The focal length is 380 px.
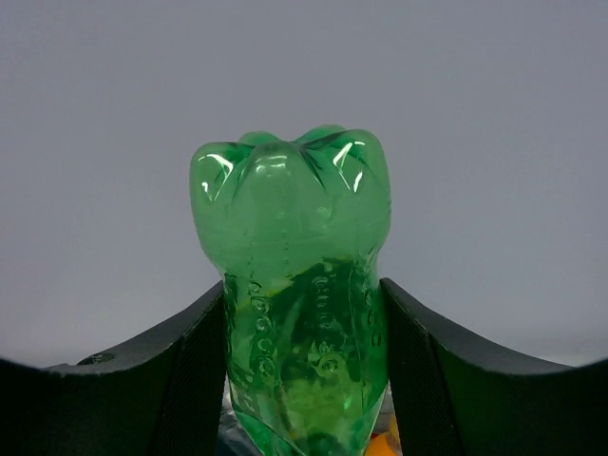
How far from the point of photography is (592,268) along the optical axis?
1.383 ft

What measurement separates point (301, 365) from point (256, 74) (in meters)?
0.25

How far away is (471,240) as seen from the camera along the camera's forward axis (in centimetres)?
39.9

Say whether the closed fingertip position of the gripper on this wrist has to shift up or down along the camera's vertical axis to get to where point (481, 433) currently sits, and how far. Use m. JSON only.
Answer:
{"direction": "down", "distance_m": 0.017}

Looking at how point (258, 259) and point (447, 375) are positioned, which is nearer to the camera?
point (447, 375)

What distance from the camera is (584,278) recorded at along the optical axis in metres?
0.44

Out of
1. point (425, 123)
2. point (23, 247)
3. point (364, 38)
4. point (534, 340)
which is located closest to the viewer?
point (364, 38)

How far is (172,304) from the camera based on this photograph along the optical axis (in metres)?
0.50

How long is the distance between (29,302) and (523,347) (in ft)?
2.34

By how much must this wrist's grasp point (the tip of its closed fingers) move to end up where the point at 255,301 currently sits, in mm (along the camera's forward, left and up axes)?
(-40, 15, -2)

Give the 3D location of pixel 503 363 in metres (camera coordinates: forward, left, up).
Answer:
(0.064, -0.033, -0.022)

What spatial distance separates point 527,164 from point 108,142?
14.72 inches

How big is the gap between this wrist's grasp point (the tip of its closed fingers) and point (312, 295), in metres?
0.04

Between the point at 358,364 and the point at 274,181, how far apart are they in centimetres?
6.2

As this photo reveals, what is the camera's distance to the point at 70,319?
543mm

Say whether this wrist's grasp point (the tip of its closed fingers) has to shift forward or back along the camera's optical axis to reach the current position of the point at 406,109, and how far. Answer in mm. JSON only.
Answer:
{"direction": "forward", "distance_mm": 153}

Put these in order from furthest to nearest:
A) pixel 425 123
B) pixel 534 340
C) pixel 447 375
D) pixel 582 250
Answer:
1. pixel 534 340
2. pixel 582 250
3. pixel 425 123
4. pixel 447 375

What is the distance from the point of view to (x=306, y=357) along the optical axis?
111mm

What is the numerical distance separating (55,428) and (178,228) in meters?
0.37

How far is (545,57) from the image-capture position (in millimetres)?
278

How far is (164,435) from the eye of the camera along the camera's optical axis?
0.236 feet

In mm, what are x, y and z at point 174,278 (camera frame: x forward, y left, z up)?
(460, 169, -55)

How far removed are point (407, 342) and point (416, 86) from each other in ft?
0.79

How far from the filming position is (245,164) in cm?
9.9

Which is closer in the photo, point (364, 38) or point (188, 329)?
point (188, 329)

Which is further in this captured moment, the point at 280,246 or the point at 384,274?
the point at 384,274

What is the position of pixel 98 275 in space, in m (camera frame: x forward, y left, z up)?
(0.462, 0.266, -0.051)
